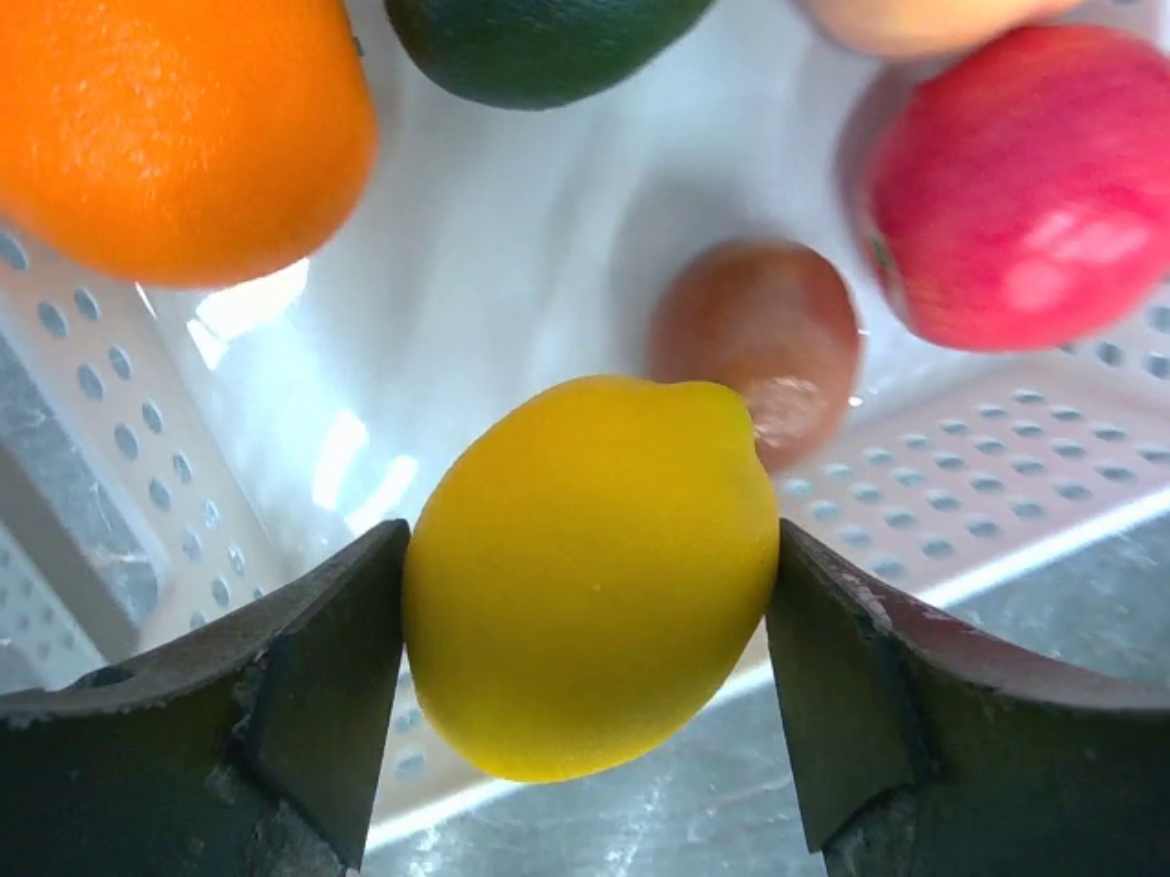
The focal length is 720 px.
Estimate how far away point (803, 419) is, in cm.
18.4
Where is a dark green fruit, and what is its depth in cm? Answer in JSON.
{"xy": [532, 37], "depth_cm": 13.9}
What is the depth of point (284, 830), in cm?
8.5
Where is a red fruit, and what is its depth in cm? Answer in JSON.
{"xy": [1024, 181], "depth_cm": 15.7}
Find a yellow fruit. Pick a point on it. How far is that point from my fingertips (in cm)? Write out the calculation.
Where the fingertips would meet: at (584, 529), depth: about 14.9 cm
Yellow fruit: at (589, 576), depth: about 11.0 cm
Forward = object depth - fingertip depth = 11.0 - 14.9 = -3.9 cm
Right of the fingertips: about 0.1 cm
Down from the fingertips: about 0.2 cm
Straight-line distance = sqrt(forward^2 + right^2 + down^2) = sqrt((-3.9)^2 + 0.1^2 + 0.2^2) = 3.9 cm
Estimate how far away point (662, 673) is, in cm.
11.4
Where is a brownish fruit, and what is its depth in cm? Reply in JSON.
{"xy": [757, 338], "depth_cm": 18.1}
